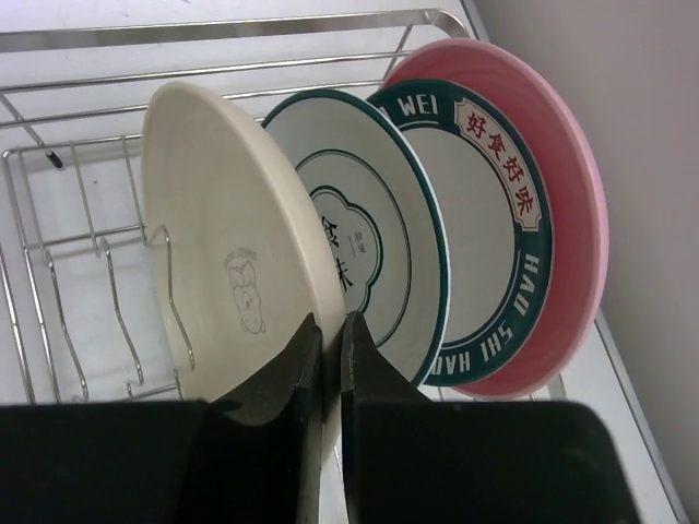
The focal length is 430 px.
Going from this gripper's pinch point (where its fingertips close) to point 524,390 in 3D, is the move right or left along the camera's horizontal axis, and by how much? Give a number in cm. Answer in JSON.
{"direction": "right", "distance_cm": 8.7}

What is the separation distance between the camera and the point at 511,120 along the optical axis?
7.71 inches

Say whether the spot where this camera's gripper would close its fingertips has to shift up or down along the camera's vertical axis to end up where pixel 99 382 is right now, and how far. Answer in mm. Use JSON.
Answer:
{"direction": "down", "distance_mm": 61}

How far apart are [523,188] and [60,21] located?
0.34 meters

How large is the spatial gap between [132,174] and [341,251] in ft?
0.62

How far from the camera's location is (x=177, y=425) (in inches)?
1.29

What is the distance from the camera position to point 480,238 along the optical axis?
8.93 inches

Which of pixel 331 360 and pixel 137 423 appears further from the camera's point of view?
pixel 331 360

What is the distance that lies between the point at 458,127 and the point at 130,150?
0.23m

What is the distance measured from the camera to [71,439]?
32mm

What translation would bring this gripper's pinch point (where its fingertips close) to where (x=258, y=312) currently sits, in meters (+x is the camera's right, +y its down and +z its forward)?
(-0.033, 0.000, 0.029)

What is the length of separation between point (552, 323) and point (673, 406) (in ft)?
1.11

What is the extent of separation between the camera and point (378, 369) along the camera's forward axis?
0.09 metres

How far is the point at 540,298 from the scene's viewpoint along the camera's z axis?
0.639 feet

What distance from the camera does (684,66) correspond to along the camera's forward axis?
0.30 m

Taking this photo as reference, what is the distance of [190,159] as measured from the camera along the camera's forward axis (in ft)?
0.59

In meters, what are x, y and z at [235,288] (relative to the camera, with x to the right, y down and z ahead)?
(-0.051, 0.010, 0.188)

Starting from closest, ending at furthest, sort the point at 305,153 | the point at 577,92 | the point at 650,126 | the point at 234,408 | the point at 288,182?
the point at 234,408 → the point at 288,182 → the point at 305,153 → the point at 650,126 → the point at 577,92

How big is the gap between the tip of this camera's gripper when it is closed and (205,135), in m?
0.09

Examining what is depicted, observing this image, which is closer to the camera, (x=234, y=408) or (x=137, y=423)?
(x=137, y=423)

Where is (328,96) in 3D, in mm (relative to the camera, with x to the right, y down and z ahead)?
(-11, -77, 198)

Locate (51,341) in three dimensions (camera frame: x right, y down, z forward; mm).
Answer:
(-202, 51, 288)

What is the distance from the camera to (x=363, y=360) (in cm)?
9.7

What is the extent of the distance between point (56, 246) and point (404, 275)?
25.1cm

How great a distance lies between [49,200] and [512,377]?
0.32 metres

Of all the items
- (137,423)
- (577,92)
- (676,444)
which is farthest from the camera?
(676,444)

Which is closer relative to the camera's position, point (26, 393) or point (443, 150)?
point (443, 150)
